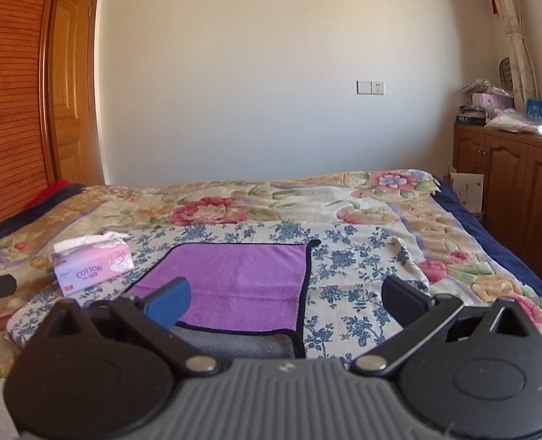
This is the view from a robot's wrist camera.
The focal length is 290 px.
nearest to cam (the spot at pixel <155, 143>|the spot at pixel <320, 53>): spot at pixel <320, 53>
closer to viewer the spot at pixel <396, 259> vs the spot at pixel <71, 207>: spot at pixel <396, 259>
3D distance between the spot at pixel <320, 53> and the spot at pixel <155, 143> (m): 1.2
